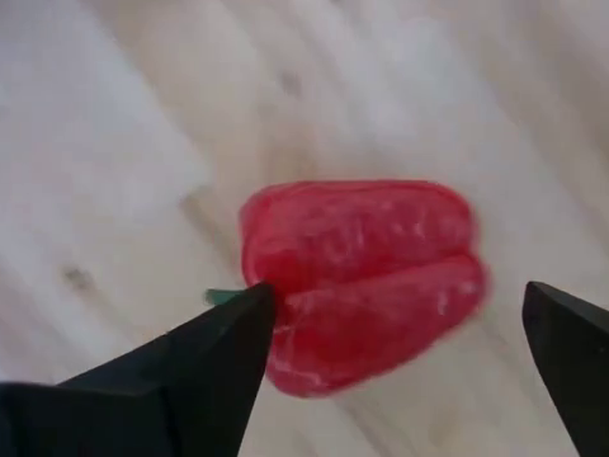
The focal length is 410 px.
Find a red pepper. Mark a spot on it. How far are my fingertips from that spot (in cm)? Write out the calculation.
Where the fingertips would meet: pixel (399, 300), depth ≈ 10.9 cm
Red pepper: pixel (363, 282), depth ≈ 12.6 cm
Forward = object depth − fingertip depth = 12.6 − 10.9 = 1.7 cm
Right of the fingertips ≈ -0.9 cm
Down from the fingertips ≈ -0.3 cm
Distance = √(forward² + right² + down²) = √(1.7² + (-0.9)² + (-0.3)²) = 1.9 cm
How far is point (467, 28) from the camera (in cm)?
16.3
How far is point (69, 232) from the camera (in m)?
0.167
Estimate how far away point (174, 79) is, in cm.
16.3
